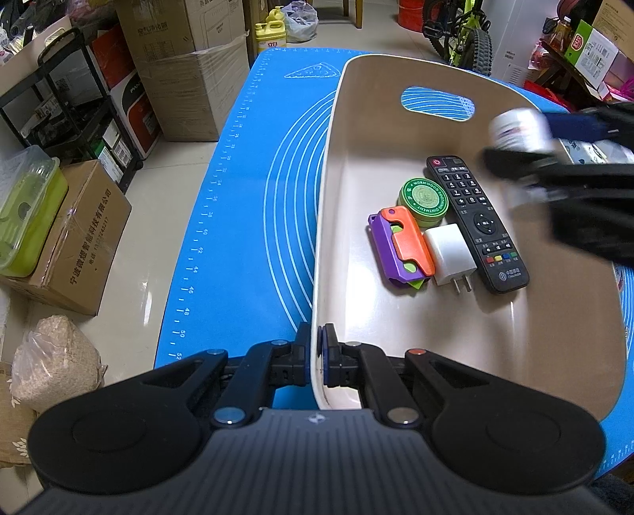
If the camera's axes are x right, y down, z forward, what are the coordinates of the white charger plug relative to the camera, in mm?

(111, -3, 230)

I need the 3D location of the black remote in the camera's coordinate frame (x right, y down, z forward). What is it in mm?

(148, -33, 246)

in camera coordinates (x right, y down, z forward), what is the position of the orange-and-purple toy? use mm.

(67, -7, 232)

